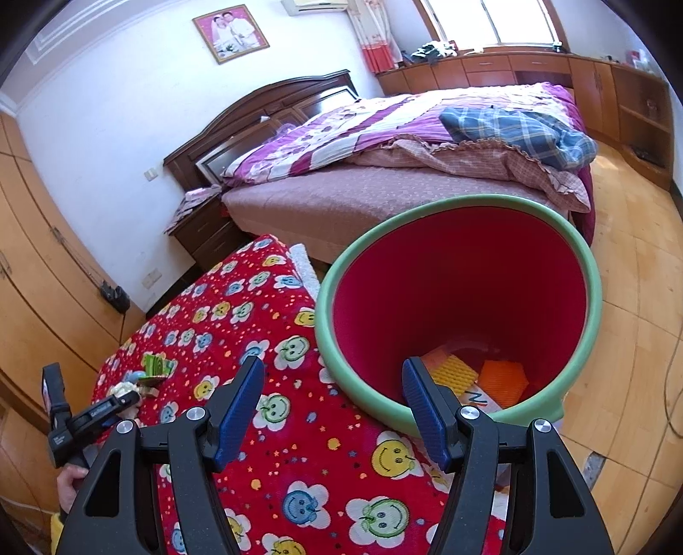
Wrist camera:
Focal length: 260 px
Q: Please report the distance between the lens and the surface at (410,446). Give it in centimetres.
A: Estimated at 15 cm.
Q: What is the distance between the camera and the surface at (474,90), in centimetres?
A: About 116 cm.
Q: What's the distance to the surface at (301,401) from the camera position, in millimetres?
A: Its depth is about 197 mm.
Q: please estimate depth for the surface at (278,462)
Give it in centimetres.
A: 16 cm, roughly.
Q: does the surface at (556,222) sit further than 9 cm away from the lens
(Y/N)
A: Y.
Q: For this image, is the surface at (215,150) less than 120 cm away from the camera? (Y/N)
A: N.
